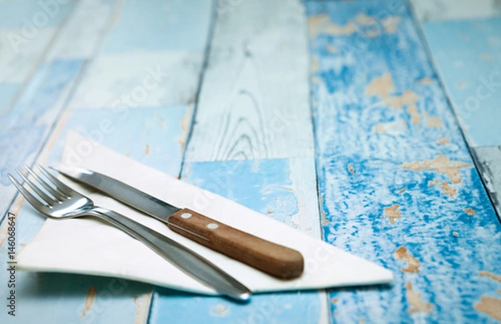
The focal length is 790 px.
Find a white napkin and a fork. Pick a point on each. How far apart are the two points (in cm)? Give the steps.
White napkin: at (154, 269), depth ≈ 52.5 cm
Fork: at (159, 243), depth ≈ 54.0 cm
Gap in the image plane ≈ 1.6 cm
Depth gap = 54.0 - 52.5 = 1.5 cm
Straight-line distance = sqrt(gap in the image plane^2 + depth gap^2) = sqrt(1.6^2 + 1.5^2) = 2.2 cm
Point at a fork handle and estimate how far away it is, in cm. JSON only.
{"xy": [177, 255], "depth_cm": 53.1}
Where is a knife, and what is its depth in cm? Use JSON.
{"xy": [199, 225], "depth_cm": 54.1}
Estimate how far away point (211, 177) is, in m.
0.64
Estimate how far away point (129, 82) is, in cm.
79.3
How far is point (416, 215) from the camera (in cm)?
57.2
